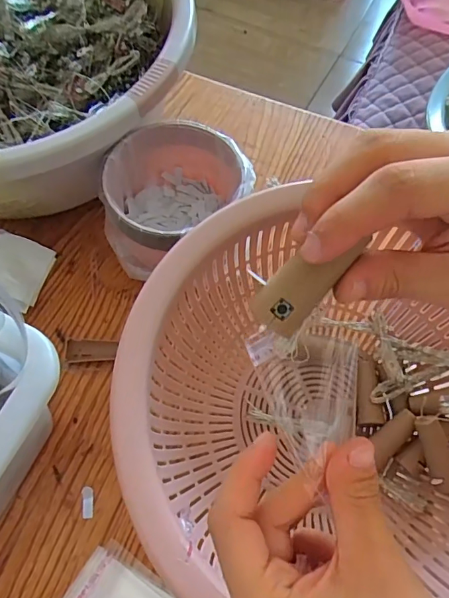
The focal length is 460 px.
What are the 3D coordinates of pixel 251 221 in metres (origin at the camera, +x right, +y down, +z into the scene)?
(0.018, -0.052, 0.307)

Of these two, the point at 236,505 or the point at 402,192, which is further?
the point at 236,505

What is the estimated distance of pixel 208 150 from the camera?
1.355ft

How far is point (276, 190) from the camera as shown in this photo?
0.312 metres

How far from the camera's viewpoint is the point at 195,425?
1.103 feet

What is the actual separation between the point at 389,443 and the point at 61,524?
24.9 centimetres

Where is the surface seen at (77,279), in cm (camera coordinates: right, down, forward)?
(-13.4, -1.8, 42.2)

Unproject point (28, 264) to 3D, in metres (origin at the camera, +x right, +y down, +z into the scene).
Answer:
(-0.175, -0.030, 0.414)

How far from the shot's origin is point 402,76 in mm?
678

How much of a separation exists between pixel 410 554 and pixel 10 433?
267 mm

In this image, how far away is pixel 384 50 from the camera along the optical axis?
74.2 cm

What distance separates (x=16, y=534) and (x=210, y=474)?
0.147 m

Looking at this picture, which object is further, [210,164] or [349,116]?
[349,116]

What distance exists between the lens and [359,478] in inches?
6.85

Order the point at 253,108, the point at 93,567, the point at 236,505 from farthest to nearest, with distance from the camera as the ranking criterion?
the point at 253,108 > the point at 93,567 > the point at 236,505

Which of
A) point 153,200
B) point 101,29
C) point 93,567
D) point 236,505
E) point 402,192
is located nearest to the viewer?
point 402,192

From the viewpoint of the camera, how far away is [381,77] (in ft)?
2.296

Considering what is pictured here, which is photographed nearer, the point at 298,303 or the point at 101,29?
the point at 298,303

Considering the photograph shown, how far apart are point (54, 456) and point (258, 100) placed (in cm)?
41.8

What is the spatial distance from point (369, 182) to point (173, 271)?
0.167 m

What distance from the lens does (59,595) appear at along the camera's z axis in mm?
318

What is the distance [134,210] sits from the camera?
437 mm

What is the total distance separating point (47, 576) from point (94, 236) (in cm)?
28.0
